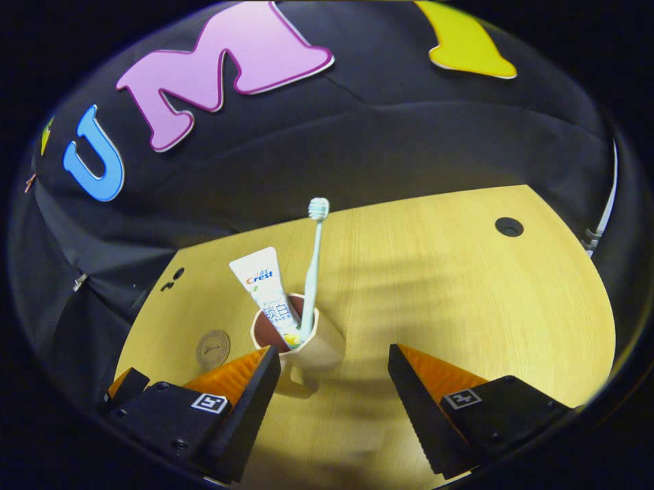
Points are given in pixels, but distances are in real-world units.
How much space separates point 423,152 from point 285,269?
13.89 inches

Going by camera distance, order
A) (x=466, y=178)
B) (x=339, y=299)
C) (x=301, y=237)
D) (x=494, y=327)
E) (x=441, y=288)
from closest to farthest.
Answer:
1. (x=494, y=327)
2. (x=441, y=288)
3. (x=339, y=299)
4. (x=466, y=178)
5. (x=301, y=237)

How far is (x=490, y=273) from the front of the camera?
0.243 meters

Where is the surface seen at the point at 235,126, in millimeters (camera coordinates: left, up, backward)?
(152, 223, -292)

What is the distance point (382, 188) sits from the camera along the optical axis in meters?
0.411

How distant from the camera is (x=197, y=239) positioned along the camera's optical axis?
60.2cm

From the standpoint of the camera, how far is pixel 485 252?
27.1 cm

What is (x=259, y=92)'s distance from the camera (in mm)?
244

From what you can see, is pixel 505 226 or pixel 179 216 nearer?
pixel 505 226

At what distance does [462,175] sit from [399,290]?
28.7 cm

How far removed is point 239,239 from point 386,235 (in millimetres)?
409

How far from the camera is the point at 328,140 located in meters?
0.323

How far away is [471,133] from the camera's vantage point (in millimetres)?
270

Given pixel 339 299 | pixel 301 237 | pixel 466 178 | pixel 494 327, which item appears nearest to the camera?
pixel 494 327

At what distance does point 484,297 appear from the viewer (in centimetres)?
22.1

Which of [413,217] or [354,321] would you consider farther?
[413,217]

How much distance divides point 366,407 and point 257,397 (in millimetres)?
169

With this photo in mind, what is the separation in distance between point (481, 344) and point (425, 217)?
27.3cm

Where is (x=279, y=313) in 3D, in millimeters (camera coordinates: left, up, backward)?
(46, -74, -199)

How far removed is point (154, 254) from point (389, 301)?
2.769 feet

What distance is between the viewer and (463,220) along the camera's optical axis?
0.336 metres

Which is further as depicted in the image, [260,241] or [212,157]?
[260,241]

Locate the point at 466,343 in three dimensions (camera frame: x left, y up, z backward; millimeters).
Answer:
(-159, -127, -190)
